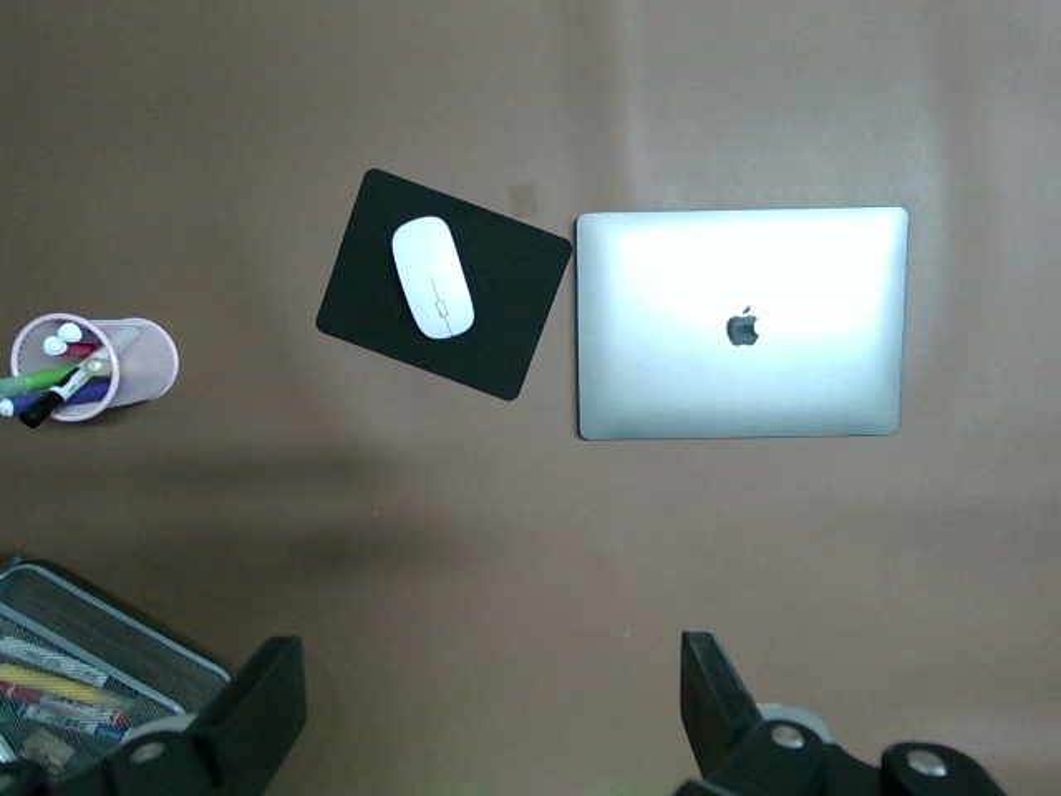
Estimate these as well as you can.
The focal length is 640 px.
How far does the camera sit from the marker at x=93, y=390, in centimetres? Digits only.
54.4
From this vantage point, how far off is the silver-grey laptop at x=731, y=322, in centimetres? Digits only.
59.8
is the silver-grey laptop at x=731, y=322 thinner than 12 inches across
Yes
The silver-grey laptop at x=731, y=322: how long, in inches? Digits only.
11.9
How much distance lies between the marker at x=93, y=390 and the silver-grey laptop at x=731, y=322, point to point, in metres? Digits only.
0.567
